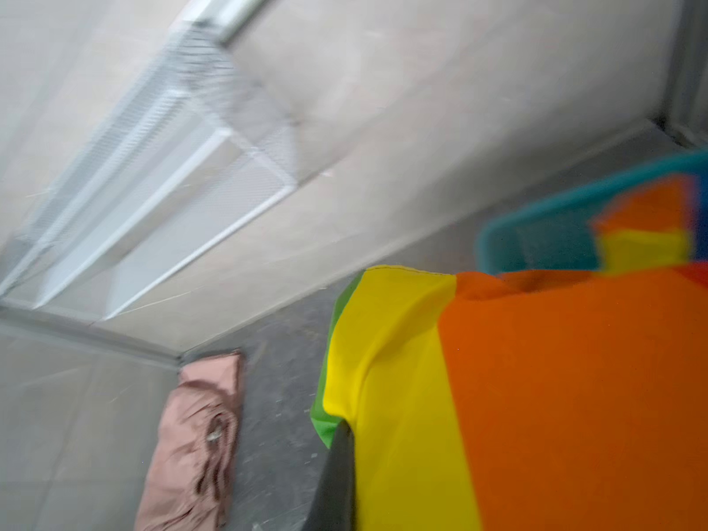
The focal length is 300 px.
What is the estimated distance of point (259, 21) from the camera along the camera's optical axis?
0.301 metres

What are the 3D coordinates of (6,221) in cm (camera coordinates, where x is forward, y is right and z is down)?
(44.8, -51.6, -6.2)

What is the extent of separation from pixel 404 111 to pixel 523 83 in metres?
0.155

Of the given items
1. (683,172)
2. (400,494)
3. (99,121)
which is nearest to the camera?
(400,494)

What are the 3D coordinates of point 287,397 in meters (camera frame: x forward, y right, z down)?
(0.576, -0.128, 0.238)

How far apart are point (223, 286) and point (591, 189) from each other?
25.23 inches

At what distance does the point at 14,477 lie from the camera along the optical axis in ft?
1.942

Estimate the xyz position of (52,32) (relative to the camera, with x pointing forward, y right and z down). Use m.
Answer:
(0.288, -0.287, -0.209)

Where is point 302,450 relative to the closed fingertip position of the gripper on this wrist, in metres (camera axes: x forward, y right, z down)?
(0.416, -0.089, 0.245)

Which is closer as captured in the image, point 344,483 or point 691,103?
point 344,483

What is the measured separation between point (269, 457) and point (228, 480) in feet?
0.362

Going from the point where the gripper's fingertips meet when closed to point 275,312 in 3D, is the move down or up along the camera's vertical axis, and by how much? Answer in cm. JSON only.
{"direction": "down", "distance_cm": 5.2}

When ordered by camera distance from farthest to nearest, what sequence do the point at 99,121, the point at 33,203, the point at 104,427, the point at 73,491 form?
1. the point at 104,427
2. the point at 73,491
3. the point at 33,203
4. the point at 99,121

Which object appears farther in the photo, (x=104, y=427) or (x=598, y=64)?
(x=104, y=427)

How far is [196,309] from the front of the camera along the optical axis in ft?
2.305

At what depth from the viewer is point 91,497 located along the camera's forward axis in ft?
2.202

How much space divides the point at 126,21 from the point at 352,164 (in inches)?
10.86

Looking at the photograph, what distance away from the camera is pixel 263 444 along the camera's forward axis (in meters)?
0.564

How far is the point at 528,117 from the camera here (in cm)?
41.6

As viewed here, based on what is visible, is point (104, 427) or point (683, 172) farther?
point (104, 427)

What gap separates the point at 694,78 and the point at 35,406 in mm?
1241

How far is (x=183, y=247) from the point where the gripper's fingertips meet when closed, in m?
0.387

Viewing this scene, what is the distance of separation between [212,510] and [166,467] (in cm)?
17.3

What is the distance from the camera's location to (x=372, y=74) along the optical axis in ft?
1.151

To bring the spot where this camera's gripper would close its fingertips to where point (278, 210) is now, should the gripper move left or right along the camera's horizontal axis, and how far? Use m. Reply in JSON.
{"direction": "left", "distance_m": 0.126}

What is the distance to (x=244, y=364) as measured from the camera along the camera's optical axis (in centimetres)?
68.8

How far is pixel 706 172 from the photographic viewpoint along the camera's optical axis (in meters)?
0.270
